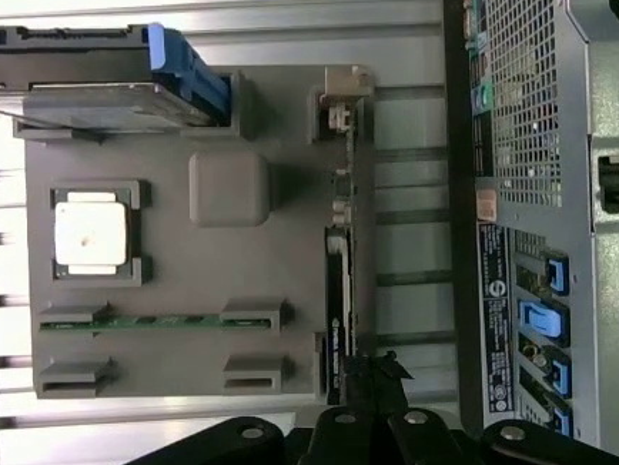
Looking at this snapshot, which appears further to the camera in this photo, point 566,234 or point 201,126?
point 201,126

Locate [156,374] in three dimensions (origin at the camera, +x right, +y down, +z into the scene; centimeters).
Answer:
(-9.7, 9.0, 36.8)

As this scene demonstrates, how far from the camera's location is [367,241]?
359 millimetres

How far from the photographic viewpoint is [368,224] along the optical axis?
358mm

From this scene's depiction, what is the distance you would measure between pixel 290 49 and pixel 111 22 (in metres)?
0.115

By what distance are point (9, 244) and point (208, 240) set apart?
0.130 metres

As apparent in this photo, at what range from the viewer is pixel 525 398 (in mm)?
333

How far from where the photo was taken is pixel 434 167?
0.357m

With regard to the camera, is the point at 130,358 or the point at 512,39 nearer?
the point at 512,39

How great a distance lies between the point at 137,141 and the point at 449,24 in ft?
0.675

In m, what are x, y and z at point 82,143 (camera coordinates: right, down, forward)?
(-0.141, -0.056, 0.355)

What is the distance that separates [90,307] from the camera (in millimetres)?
356

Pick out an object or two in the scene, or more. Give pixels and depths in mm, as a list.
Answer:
- blue-labelled hard drive (77,89): 211 mm
- square processor (91,230): 346 mm
- narrow green memory stick (163,321): 349 mm
- grey tray (291,224): 359 mm
- computer case (532,67): 237 mm
- gpu (335,267): 282 mm

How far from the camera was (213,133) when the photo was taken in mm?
316

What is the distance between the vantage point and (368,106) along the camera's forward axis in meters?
0.348

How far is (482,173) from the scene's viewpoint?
0.320m

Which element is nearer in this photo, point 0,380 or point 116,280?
point 116,280

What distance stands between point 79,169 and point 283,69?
0.465ft
